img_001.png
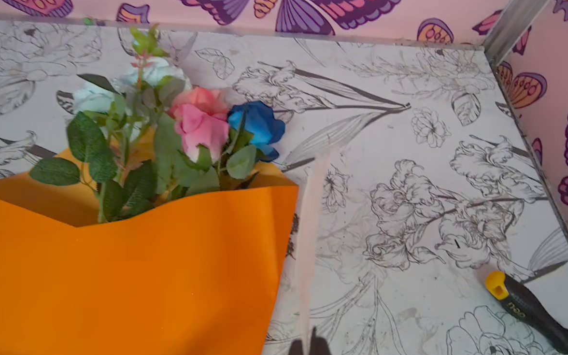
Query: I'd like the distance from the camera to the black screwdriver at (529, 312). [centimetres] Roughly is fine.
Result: Relative to the camera, the black screwdriver at (529, 312) sits at a depth of 31cm.
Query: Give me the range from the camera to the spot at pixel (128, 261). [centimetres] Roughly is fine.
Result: The spot at pixel (128, 261) is at a depth of 29cm.
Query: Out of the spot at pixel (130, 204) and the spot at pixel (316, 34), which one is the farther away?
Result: Of the spot at pixel (130, 204) and the spot at pixel (316, 34), the more distant from the viewpoint is the spot at pixel (316, 34).
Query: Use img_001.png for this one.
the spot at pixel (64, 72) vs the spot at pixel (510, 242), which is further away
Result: Ranking the spot at pixel (64, 72) and the spot at pixel (510, 242) by depth, the farther comes out as the spot at pixel (64, 72).
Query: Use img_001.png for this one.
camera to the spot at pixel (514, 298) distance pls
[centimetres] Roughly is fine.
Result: The camera's distance to the spot at pixel (514, 298) comes out to 31cm.
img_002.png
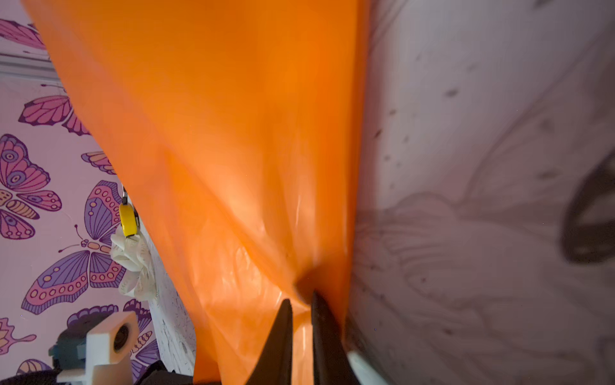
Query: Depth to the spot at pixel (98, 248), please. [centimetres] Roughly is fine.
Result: From the viewpoint of this photo, the spot at pixel (98, 248) is 56cm away.
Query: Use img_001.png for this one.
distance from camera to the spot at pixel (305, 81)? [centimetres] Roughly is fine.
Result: The range from the camera to the spot at pixel (305, 81) is 47cm.
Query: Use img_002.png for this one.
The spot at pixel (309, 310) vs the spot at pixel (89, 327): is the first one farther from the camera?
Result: no
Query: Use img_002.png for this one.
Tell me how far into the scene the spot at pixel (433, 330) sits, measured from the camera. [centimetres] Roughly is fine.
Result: Seen from the camera, the spot at pixel (433, 330) lies at a depth of 6cm.
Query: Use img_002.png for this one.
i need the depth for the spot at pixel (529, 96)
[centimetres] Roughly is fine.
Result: Looking through the camera, the spot at pixel (529, 96) is about 4cm away.
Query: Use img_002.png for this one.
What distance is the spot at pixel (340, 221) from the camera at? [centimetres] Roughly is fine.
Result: The range from the camera to the spot at pixel (340, 221) is 8cm.
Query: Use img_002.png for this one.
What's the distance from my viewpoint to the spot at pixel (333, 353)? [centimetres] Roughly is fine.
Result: In camera coordinates, the spot at pixel (333, 353) has a depth of 6cm.
